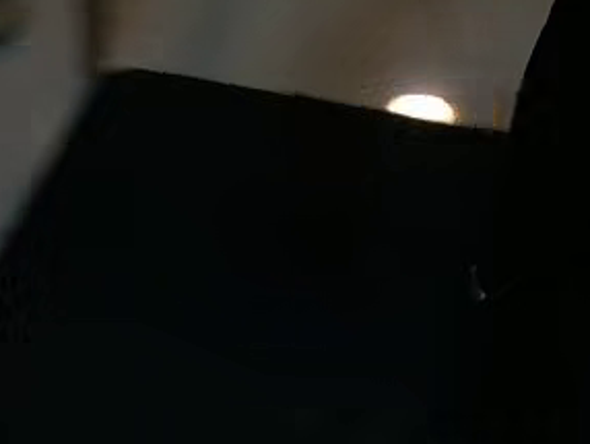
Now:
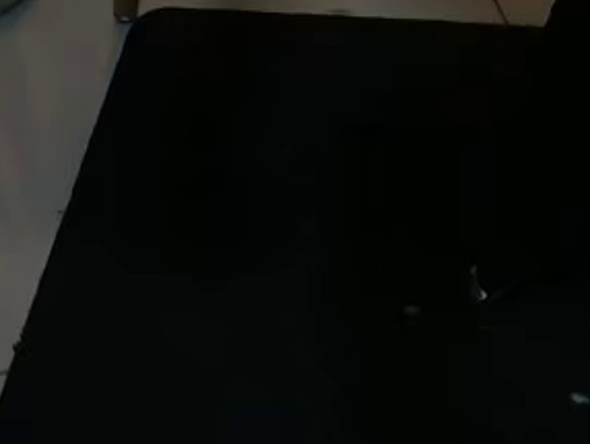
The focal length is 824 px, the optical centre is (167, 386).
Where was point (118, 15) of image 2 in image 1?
[82, 71]
